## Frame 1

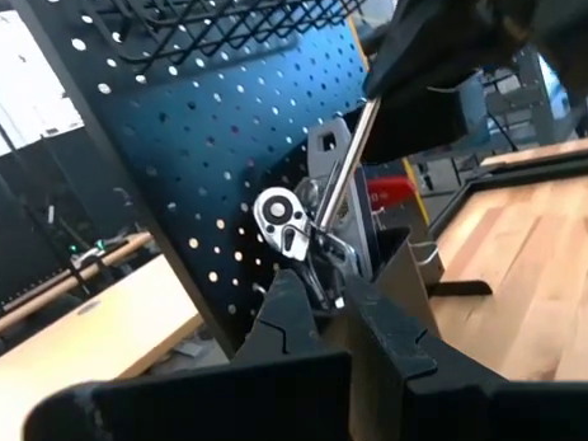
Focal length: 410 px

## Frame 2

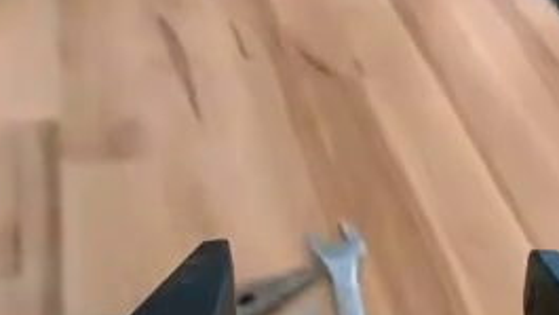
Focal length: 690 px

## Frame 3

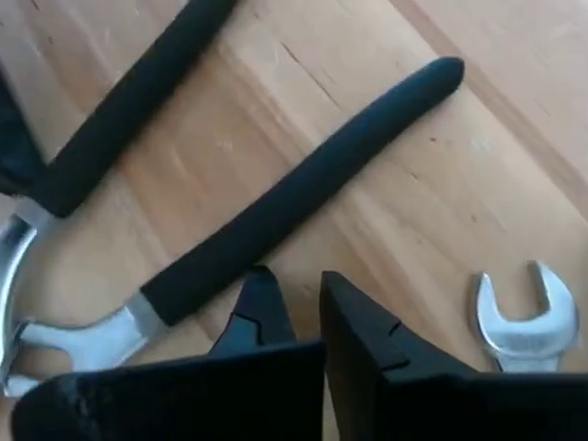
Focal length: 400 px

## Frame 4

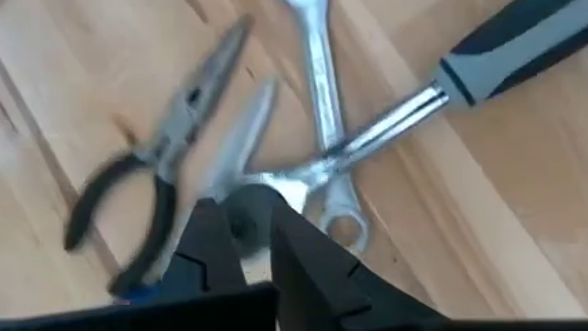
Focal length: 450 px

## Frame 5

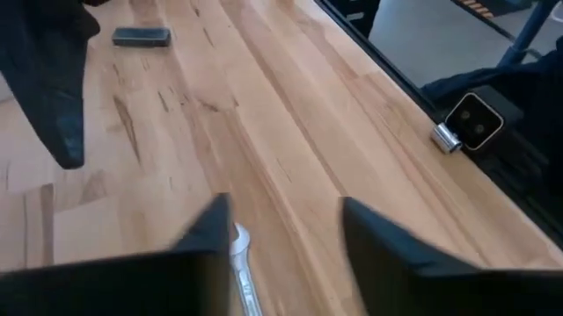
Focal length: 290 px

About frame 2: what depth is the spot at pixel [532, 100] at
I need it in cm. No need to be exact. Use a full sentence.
The camera sees the spot at pixel [532, 100] at a depth of 43 centimeters.
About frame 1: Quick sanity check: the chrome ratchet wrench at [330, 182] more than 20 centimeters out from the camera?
yes
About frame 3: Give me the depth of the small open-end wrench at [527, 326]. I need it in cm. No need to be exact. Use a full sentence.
Measured from the camera, the small open-end wrench at [527, 326] is 10 centimeters away.
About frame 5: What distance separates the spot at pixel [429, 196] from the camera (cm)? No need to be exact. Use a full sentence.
Looking through the camera, the spot at pixel [429, 196] is about 25 centimeters away.
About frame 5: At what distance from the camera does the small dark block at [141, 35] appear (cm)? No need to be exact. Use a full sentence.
The z-distance from the camera to the small dark block at [141, 35] is 35 centimeters.
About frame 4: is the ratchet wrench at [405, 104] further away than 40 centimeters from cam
no
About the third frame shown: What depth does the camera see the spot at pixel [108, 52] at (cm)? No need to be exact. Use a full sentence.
The distance between the lens and the spot at pixel [108, 52] is 13 centimeters.
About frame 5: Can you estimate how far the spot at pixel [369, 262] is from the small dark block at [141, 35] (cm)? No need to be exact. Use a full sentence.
Going straight from the small dark block at [141, 35] to the spot at pixel [369, 262] covers 39 centimeters.
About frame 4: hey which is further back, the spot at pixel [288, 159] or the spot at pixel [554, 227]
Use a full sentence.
Given the spot at pixel [288, 159] and the spot at pixel [554, 227], the farther one from the lens is the spot at pixel [288, 159].
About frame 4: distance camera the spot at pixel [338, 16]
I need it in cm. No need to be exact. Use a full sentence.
The spot at pixel [338, 16] sits 18 centimeters from the camera.
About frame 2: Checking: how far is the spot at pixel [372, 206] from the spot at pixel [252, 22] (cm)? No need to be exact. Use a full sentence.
A straight line from the spot at pixel [372, 206] to the spot at pixel [252, 22] would be 17 centimeters long.
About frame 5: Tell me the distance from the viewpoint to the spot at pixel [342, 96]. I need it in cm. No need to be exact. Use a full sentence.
The spot at pixel [342, 96] sits 32 centimeters from the camera.
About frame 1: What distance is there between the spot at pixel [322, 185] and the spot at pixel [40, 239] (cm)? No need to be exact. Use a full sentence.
The spot at pixel [322, 185] and the spot at pixel [40, 239] are 244 centimeters apart.
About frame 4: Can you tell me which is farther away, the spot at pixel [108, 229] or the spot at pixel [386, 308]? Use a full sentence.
Between the spot at pixel [108, 229] and the spot at pixel [386, 308], the object deeper in the scene is the spot at pixel [108, 229].
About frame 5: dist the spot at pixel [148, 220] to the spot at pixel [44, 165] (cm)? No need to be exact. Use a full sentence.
Measured point to point, the spot at pixel [148, 220] and the spot at pixel [44, 165] are 12 centimeters apart.
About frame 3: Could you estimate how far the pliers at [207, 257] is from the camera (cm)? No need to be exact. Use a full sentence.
The distance between the camera and the pliers at [207, 257] comes out to 11 centimeters.
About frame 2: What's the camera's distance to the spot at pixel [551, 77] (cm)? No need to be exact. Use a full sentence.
The camera sees the spot at pixel [551, 77] at a depth of 45 centimeters.
